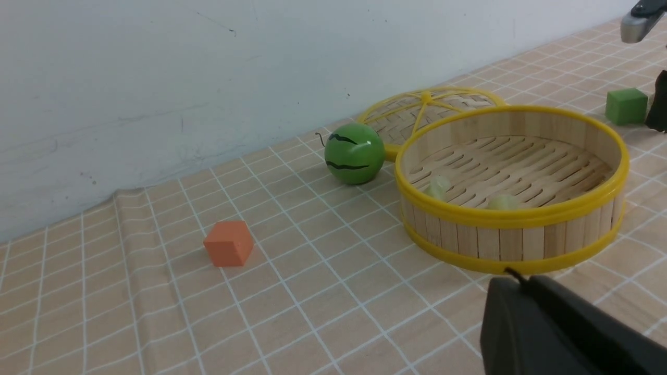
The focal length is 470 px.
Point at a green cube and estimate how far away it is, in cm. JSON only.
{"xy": [626, 100], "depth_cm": 58.2}
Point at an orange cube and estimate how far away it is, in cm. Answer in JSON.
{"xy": [227, 242], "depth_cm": 48.7}
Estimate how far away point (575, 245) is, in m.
0.405
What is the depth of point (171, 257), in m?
0.545
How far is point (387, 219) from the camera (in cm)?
52.7
